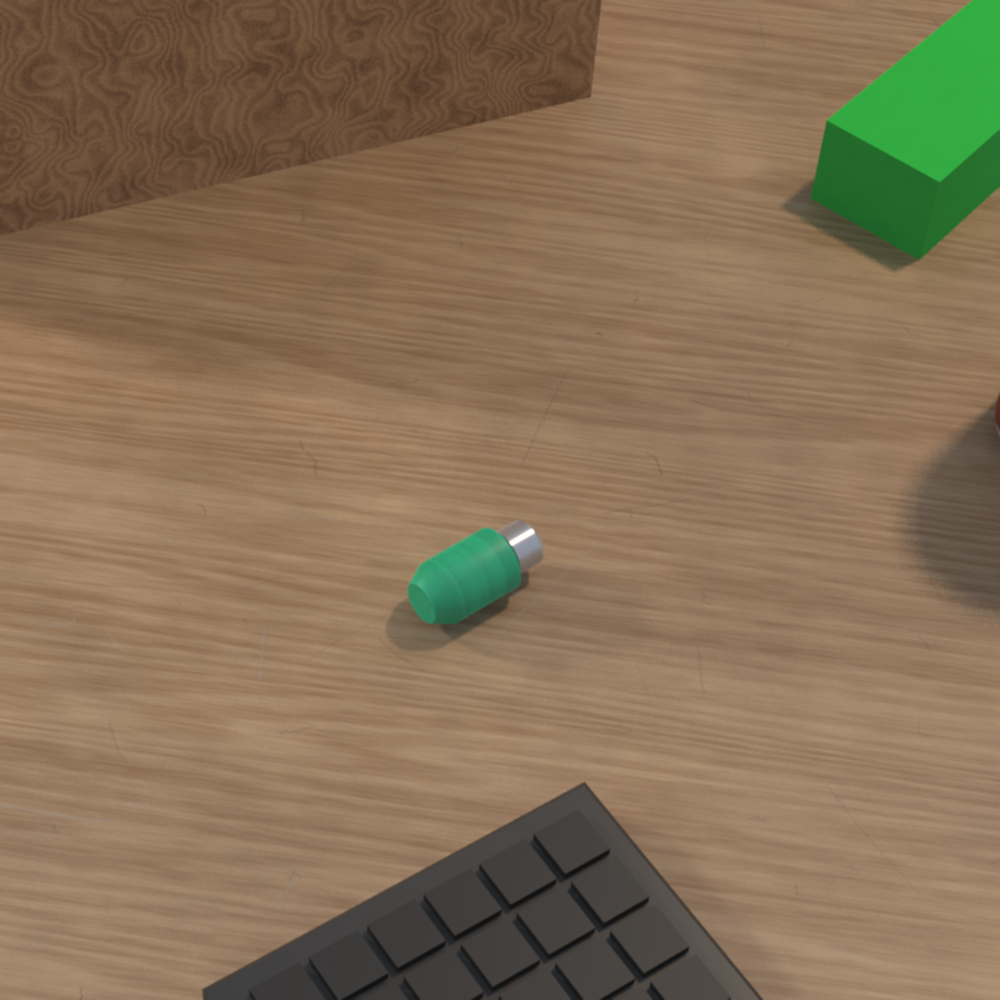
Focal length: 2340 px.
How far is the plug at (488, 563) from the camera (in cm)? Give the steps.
Real size: about 4.7 cm
Endpoints: (413, 607), (539, 535)
Size in the image = sqrt((539 - 413)^2 + (607 - 535)^2) = 145 px
Distance = focal length * real size / size in the image = 2340 * 4.7 / 145 = 75.8 cm
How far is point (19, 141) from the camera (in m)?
0.829
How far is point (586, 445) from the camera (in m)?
0.805
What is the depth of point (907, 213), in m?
0.867
